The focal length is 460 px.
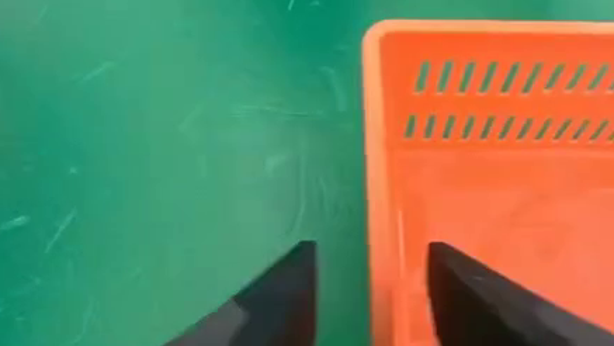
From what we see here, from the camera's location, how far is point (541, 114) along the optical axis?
13.9 cm

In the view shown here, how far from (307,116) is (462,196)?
0.209 ft

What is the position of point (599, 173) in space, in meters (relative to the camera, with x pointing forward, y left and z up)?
(0.150, -0.101, 0.000)

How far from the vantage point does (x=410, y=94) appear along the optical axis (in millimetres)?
133

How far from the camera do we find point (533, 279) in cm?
13.7

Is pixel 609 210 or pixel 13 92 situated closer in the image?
pixel 609 210

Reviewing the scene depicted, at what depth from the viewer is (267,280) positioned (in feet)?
0.27

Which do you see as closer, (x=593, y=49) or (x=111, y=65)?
(x=593, y=49)

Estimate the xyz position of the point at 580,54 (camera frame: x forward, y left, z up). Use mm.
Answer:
(117, -73, 32)

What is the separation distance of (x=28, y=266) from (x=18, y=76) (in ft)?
0.26

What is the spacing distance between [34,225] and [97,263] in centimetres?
2.7

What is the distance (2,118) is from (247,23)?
0.10 meters

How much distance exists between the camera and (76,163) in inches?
6.56

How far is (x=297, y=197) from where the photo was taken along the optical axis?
0.16 metres

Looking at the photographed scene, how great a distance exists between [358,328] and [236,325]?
8.1cm

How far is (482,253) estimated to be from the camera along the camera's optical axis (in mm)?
141

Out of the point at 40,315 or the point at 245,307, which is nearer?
the point at 245,307

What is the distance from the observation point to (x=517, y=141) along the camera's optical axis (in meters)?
0.15

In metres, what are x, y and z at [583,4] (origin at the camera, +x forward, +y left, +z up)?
(0.190, -0.120, 0.073)

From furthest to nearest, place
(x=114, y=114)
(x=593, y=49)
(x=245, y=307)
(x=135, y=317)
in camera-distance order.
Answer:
(x=114, y=114) > (x=135, y=317) > (x=593, y=49) > (x=245, y=307)

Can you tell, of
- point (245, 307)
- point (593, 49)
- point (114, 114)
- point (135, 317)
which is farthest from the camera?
point (114, 114)

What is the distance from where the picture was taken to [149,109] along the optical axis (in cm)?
17.5
